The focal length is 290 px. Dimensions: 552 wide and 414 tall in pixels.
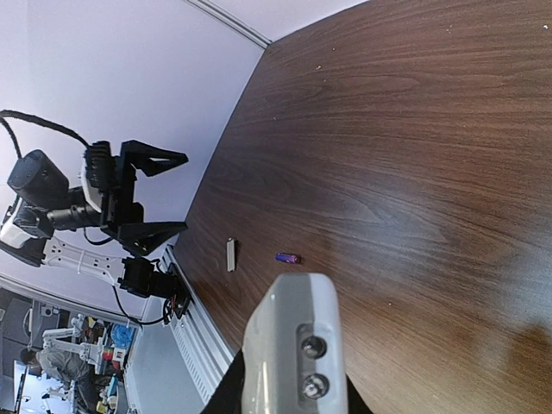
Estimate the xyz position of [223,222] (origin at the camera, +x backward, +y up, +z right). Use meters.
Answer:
(-0.603, -0.037, -0.118)

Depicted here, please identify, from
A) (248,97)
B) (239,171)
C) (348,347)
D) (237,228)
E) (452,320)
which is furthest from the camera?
(248,97)

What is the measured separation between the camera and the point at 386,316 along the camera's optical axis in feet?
0.85

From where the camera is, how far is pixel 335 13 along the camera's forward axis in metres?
0.60

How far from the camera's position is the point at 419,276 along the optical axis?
9.80 inches

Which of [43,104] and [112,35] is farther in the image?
[112,35]

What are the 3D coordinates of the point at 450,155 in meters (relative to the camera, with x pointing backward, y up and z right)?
(-0.262, 0.051, 0.174)

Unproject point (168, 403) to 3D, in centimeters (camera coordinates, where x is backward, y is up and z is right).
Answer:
(-53.6, -45.8, -25.8)

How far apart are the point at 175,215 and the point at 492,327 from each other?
83.1cm

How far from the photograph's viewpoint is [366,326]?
0.893 feet

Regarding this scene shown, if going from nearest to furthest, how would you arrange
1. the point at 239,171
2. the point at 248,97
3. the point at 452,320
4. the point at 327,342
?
the point at 327,342
the point at 452,320
the point at 239,171
the point at 248,97

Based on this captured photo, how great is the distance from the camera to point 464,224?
0.754 ft

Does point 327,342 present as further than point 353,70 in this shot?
No

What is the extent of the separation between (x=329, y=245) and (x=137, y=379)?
0.81 meters

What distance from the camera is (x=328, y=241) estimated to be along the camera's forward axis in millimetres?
360

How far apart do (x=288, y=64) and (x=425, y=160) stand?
1.588 feet

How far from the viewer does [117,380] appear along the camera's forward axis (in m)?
1.48

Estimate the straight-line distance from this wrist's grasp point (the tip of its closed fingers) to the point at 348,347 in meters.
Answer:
0.22

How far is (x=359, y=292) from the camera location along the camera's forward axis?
296 mm

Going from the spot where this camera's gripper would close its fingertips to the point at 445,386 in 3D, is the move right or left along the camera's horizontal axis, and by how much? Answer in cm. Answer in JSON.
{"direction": "right", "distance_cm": 13.8}

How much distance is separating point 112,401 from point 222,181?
5.828ft

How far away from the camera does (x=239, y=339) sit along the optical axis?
42.6 cm

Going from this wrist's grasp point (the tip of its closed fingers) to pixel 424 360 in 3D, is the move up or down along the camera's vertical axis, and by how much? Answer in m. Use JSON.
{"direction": "down", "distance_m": 0.082}

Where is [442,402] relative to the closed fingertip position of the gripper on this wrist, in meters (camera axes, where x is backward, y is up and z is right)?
(-0.089, -0.112, 0.136)

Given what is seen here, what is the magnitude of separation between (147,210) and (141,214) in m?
0.48

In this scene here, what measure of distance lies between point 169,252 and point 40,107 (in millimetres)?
573
